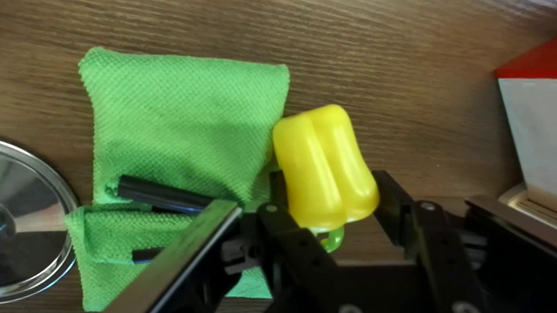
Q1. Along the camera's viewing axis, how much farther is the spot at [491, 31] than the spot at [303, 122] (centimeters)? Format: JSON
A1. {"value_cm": 5.1}

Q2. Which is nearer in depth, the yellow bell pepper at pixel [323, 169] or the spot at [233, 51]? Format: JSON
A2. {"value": "yellow bell pepper at pixel [323, 169]"}

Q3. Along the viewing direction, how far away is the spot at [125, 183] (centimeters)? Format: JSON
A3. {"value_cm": 15.8}

